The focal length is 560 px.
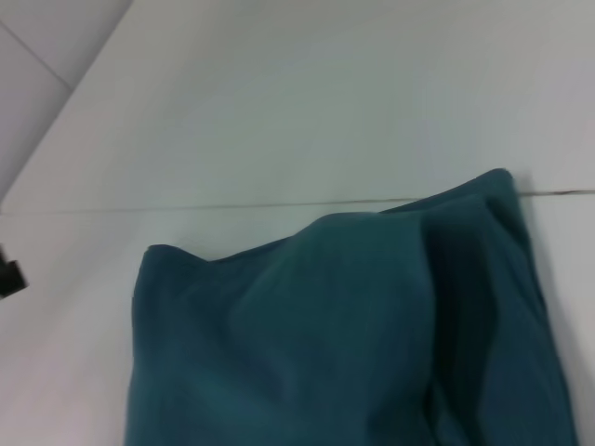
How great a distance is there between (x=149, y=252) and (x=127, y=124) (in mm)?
298

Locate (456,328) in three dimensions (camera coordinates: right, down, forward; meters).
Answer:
(0.081, 0.055, 0.299)

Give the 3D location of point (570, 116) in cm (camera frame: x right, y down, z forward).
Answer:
(17.3, -7.0, 36.8)

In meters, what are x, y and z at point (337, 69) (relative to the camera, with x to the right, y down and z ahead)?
(0.032, -0.148, 0.533)

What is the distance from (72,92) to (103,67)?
0.216 feet

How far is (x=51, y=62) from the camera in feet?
2.731

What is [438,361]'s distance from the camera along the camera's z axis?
295 mm

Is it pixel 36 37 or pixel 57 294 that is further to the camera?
pixel 36 37

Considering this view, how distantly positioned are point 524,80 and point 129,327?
362mm

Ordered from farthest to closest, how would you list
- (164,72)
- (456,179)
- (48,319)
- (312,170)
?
(164,72) > (48,319) > (312,170) > (456,179)

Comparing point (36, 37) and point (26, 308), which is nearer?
point (26, 308)

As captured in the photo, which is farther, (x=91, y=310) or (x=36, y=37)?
(x=36, y=37)

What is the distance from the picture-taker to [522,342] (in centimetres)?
28.6

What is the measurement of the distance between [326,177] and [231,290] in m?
0.123

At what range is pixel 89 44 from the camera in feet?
2.894

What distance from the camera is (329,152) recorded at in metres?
0.469

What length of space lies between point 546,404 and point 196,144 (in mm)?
424

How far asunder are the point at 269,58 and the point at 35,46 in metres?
0.407

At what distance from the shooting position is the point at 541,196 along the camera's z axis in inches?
13.61

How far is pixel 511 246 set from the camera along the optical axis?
1.034 ft

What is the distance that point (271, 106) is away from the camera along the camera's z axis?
1.819 ft

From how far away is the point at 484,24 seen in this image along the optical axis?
46.2cm

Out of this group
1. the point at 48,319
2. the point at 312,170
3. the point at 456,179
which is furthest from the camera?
the point at 48,319
